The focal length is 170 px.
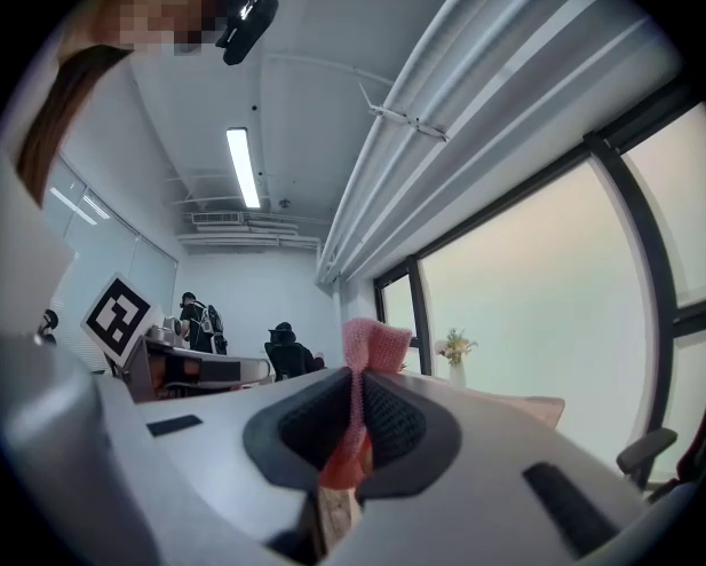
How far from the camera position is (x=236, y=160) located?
1.470 m

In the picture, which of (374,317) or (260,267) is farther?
(260,267)

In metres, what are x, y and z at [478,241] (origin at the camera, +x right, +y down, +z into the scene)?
(0.903, -0.304, 1.059)

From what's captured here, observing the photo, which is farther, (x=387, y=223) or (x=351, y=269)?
(x=351, y=269)

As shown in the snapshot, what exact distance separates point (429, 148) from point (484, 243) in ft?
2.383

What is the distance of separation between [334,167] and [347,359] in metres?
2.787

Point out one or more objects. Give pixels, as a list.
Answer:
- ceiling [296,116]

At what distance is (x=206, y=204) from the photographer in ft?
8.391

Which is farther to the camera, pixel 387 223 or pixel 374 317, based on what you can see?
pixel 374 317

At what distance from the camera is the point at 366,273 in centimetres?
230.7

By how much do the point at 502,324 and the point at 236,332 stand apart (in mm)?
3726

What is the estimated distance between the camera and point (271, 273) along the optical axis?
129.61 inches

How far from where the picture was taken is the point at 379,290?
256.5 centimetres

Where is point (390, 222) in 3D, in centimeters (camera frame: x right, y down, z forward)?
(35.1, -56.3, 154.8)

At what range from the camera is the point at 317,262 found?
3256mm

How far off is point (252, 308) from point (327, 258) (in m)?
1.900

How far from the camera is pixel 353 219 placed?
1.502m

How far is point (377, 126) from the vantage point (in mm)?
672
